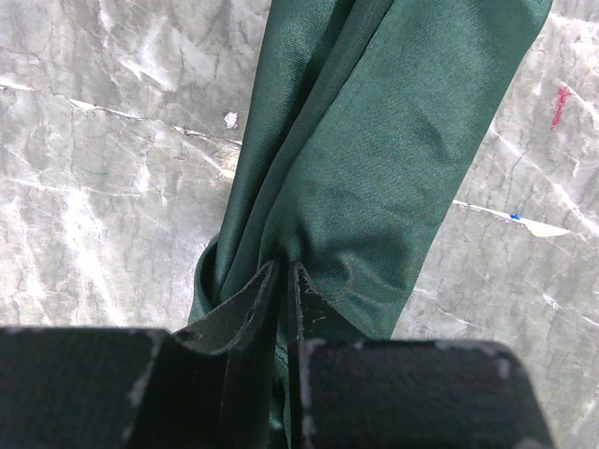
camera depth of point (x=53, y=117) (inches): 5.5
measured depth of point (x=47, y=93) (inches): 5.4
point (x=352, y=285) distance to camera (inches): 5.8
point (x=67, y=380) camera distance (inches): 1.2
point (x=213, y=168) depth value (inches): 5.8
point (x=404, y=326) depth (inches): 6.6
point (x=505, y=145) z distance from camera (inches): 5.8
